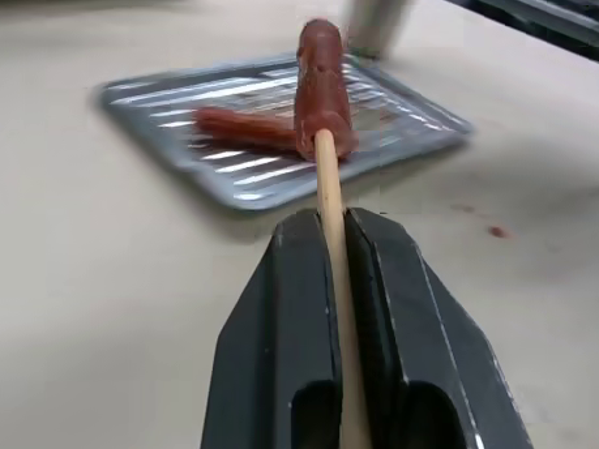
Prompt: At what distance from the camera does the spot at (576,436) appear (centimetres)?
Response: 18.9

Prompt: How far away does the spot at (460,253) sit from the point where this was shot (centimetres)?
Response: 25.6

Prompt: How far back from the lens is the spot at (260,167) (centimetres)?
Response: 25.8

Prompt: How far would I have to move to get from the spot at (260,167) to the spot at (411,283) in a straight line (centimetres)?
Response: 19.4

Prompt: Which is farther from the spot the photo was taken from, the spot at (268,129) or the spot at (234,261)?
Response: spot at (268,129)

Prompt: Does the spot at (376,46) appear closer to the camera than the spot at (411,283) in this picture? Reply YES or NO.
Response: NO

Prompt: So how far is the spot at (234,261) from the spot at (376,46) (centimetres)?
Response: 32.0

